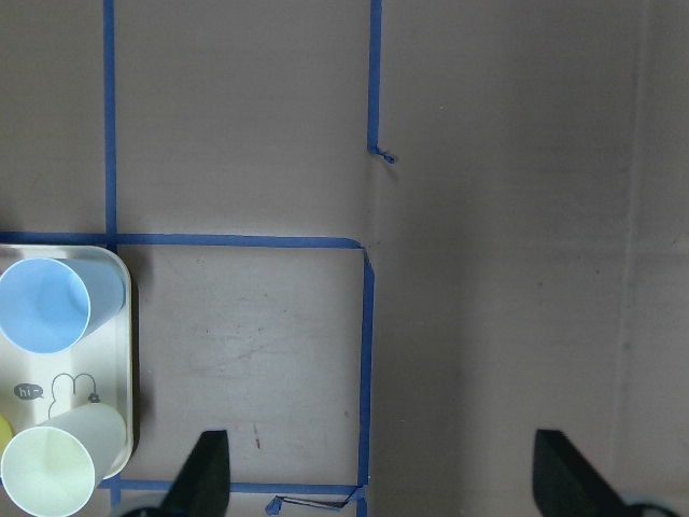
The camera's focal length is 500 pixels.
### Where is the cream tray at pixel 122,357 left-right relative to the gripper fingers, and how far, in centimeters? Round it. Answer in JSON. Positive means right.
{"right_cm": -23}

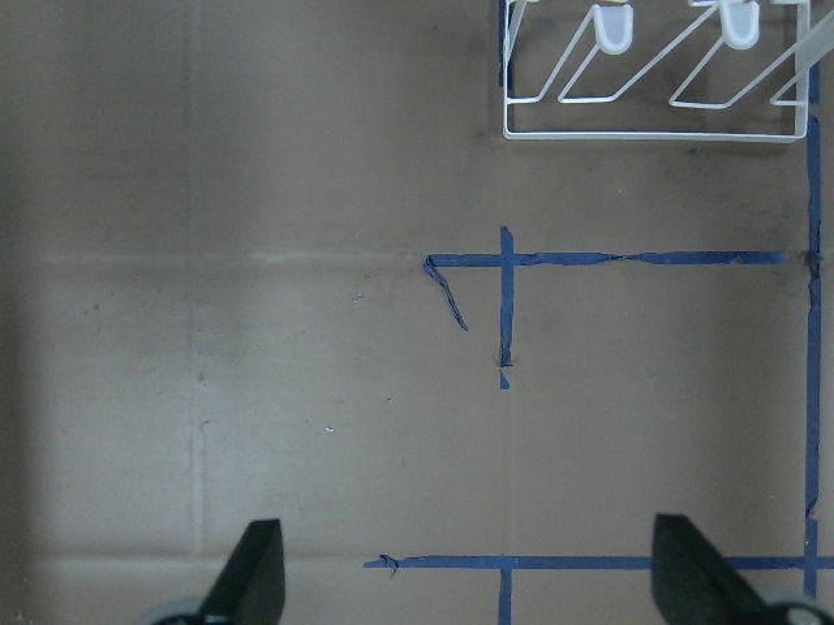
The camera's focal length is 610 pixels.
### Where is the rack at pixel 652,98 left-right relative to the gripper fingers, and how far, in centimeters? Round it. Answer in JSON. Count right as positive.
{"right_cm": 17}

